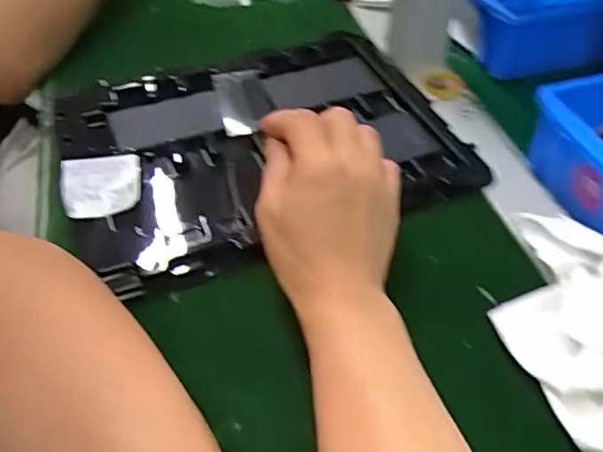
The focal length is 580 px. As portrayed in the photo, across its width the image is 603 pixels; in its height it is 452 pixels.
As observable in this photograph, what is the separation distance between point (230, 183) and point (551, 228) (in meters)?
0.215

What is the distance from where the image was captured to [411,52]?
65.8 centimetres

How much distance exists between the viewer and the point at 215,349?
1.066 ft

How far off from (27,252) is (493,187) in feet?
0.980

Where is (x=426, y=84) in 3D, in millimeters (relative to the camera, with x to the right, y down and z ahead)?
(105, -118, 485)

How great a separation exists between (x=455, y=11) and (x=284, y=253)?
0.326 m

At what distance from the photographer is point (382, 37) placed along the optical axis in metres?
0.555

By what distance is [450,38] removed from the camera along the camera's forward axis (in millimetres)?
570

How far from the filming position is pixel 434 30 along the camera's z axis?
57.0 centimetres

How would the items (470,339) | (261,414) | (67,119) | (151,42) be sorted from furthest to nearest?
(151,42) > (67,119) > (470,339) > (261,414)

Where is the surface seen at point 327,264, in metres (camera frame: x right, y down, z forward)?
(0.013, 0.020, 0.296)

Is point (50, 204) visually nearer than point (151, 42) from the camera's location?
Yes

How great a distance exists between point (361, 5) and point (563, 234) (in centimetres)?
35.7

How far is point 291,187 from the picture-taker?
0.309 meters

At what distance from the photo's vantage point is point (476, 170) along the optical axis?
0.416 meters

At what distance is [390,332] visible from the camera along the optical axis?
0.932 ft

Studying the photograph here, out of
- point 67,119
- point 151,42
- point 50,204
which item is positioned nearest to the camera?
point 50,204

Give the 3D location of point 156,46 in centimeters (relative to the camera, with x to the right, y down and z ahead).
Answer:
(-14.5, -17.9, 57.9)

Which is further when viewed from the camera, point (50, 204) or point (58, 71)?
point (58, 71)

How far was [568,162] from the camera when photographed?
376 mm

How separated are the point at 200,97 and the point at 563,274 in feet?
0.986

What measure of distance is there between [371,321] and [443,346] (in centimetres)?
6.8

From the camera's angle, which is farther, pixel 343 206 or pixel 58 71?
pixel 58 71
